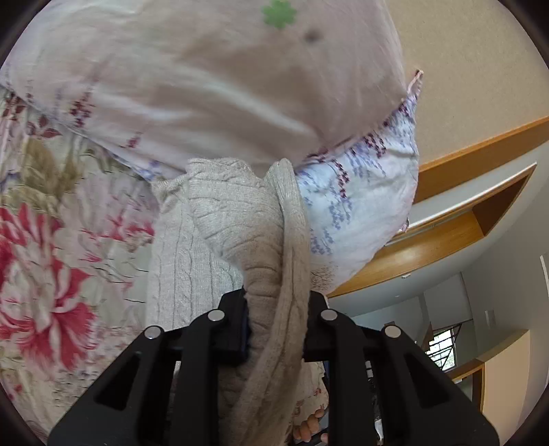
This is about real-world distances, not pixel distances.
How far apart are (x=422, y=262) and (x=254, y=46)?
182.3 centimetres

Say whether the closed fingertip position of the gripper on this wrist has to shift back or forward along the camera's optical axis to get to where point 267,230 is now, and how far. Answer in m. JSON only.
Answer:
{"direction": "back", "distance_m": 0.024}

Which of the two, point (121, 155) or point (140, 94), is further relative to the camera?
point (121, 155)

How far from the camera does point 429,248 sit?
1.382 meters

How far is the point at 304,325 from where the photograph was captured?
77 mm

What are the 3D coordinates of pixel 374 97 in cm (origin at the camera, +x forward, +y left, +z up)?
(17.9, -11.0, 13.7)

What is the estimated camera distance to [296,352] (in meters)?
0.071

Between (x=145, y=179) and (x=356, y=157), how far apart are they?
27.8cm

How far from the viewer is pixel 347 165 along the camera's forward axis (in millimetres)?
277

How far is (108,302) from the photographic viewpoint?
0.118 metres

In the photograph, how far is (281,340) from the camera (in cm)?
7.2

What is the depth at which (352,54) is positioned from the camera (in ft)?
0.408

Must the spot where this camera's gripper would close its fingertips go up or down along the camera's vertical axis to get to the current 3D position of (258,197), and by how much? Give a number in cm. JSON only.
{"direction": "up", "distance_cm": 5.0}

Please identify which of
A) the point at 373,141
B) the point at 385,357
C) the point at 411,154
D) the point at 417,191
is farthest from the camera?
the point at 417,191

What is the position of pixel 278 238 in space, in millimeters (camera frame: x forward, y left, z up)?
(106, -3, -7)

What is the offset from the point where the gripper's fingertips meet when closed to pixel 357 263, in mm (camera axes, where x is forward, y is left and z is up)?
(315, -191, -56)

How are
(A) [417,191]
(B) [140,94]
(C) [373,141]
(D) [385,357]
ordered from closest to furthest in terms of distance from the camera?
1. (D) [385,357]
2. (B) [140,94]
3. (C) [373,141]
4. (A) [417,191]

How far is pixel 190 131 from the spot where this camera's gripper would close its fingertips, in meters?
0.126

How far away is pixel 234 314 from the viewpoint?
0.081 metres

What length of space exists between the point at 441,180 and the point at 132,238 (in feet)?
2.274

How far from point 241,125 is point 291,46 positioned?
0.077 m

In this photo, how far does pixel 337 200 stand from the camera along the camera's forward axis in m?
0.304

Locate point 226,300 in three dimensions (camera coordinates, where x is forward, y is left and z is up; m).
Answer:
(0.089, 0.021, -0.034)

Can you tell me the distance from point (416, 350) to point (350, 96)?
20.6 centimetres

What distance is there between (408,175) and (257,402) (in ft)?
1.451

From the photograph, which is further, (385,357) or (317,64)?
(317,64)

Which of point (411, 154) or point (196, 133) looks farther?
point (411, 154)
